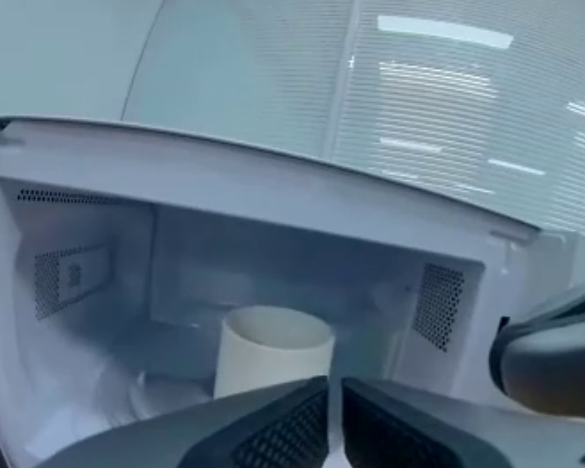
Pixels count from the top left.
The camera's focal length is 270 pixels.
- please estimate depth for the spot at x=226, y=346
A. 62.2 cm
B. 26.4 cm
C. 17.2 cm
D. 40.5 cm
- C
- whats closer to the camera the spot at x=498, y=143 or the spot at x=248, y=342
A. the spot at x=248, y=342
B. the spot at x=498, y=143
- A
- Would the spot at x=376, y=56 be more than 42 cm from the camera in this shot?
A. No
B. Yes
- B
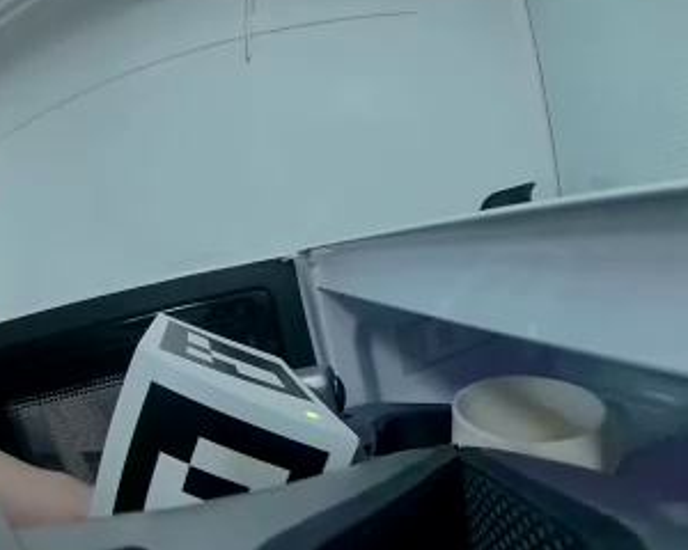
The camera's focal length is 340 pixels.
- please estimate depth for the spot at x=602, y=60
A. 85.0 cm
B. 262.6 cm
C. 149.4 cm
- A
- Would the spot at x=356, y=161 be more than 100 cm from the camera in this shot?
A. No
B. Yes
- B
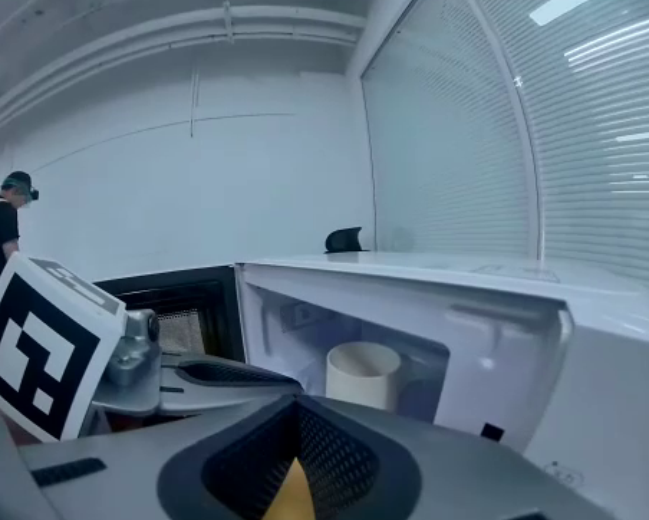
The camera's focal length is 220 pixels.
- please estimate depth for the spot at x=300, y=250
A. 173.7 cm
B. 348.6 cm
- A
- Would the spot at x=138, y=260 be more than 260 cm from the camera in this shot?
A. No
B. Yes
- A
